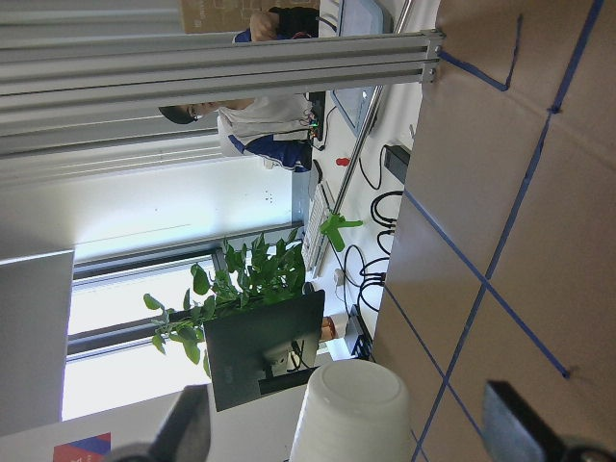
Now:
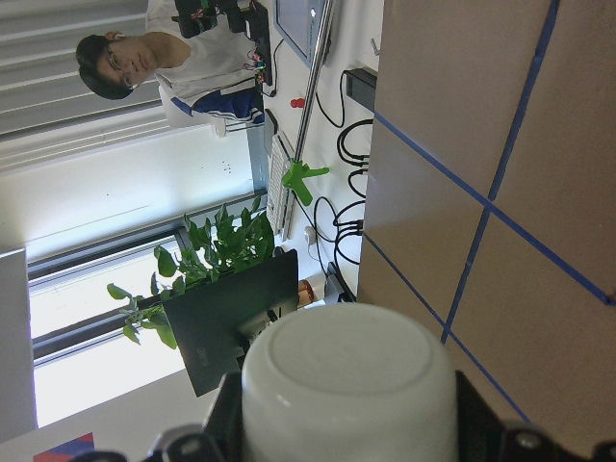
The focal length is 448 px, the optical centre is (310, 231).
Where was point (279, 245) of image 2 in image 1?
[309, 281]
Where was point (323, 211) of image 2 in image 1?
[353, 258]
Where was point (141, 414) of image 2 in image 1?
[159, 422]
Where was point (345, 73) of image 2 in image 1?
[385, 147]
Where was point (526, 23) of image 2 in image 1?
[520, 152]
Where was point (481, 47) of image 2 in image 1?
[488, 161]
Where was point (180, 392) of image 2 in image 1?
hidden
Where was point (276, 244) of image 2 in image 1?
[307, 280]
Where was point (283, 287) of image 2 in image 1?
[308, 322]
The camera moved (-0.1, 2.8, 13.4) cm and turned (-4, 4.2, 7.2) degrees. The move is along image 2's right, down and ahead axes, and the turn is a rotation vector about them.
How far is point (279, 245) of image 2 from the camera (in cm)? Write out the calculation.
In image 1: (309, 281)
Lens distortion: small
Corrected for the turn = (309, 281) rotated by (4, -4.2, -7.2) degrees = (281, 251)
Shift in y = 251 - 245 = 6 px, too small to triangulate
Depth by eye ≈ 167.7 cm
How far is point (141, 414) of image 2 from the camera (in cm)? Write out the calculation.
In image 1: (159, 422)
Lens distortion: small
Corrected for the turn = (159, 422) rotated by (4, -4.2, -7.2) degrees = (150, 410)
Shift in x = 150 - 141 = 9 px, too small to triangulate
Depth by eye ≈ 240.4 cm
